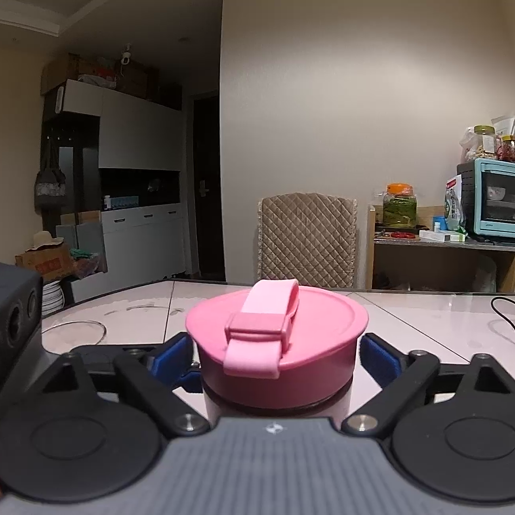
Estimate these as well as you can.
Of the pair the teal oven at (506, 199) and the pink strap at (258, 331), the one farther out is the teal oven.
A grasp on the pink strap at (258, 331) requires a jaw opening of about 2.3 centimetres.
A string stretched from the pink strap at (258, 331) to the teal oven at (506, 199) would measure 118.7 centimetres.
